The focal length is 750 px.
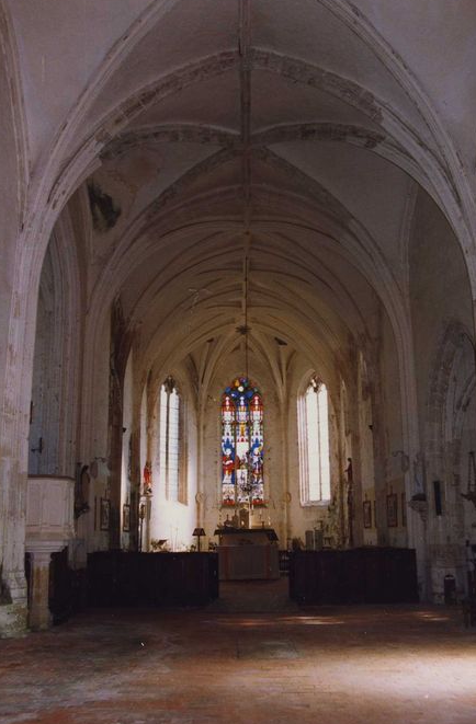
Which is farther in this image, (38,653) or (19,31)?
(19,31)

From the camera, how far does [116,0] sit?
10.3 meters

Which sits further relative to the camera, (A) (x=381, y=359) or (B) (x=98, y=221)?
(A) (x=381, y=359)

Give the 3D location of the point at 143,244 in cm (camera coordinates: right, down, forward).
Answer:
(-213, -263, 1673)

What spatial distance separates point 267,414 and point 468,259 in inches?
835

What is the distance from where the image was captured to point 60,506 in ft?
35.7

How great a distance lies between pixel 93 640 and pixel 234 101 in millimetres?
9500

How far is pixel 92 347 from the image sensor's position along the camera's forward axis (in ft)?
51.0

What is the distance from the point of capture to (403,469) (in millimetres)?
15746

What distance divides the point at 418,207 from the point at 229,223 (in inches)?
212

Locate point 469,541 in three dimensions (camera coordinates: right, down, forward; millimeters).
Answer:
(4635, 3594, 14858)

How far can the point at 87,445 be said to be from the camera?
49.3ft

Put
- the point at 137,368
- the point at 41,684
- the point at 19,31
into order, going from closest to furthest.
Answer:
1. the point at 41,684
2. the point at 19,31
3. the point at 137,368

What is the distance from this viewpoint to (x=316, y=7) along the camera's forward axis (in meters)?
10.9

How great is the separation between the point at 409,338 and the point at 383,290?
1.27 meters

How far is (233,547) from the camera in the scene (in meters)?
21.2

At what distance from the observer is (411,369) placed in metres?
15.9

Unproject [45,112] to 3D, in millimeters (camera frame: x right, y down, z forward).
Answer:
(-2874, -3733, 11169)

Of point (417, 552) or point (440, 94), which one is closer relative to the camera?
point (440, 94)

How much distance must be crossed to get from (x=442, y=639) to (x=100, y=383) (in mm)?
9492

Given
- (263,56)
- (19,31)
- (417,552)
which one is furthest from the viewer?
(417,552)

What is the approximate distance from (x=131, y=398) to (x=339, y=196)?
921 cm

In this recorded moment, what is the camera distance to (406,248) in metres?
16.0
